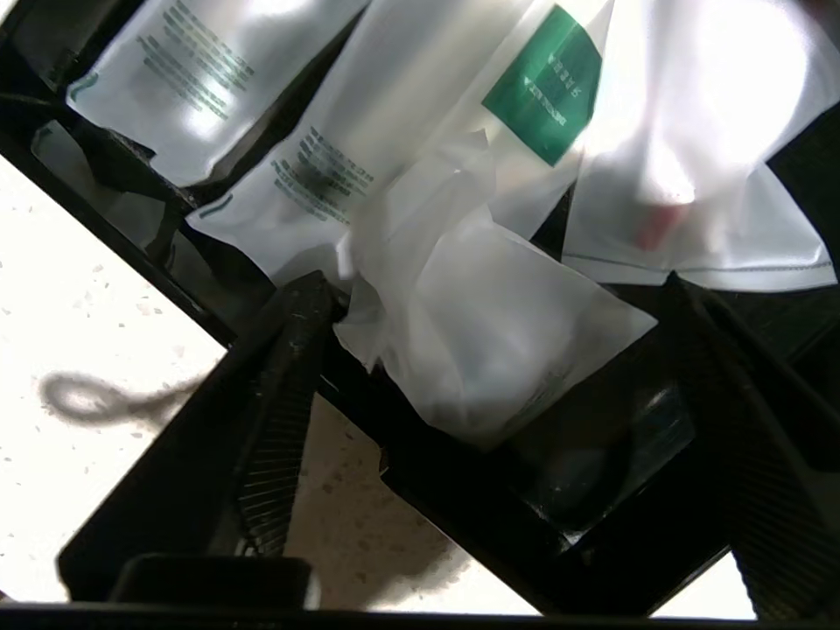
**Question:** Before the grasp: does the green label fit within a 1 cm grip aperture? Format: JSON
**Answer:** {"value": false}

**Question:** Estimate the distance from the camera to the green label. In cm, please. Format: JSON
**Answer:** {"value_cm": 14.0}

**Question:** From where this photo was taken, how far away is the crumpled white packet, in cm? Format: JSON
**Answer:** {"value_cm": 13.3}

**Question:** Could you work out the distance between the green label and the crumpled white packet, in cm? Format: JSON
**Answer:** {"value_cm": 6.7}

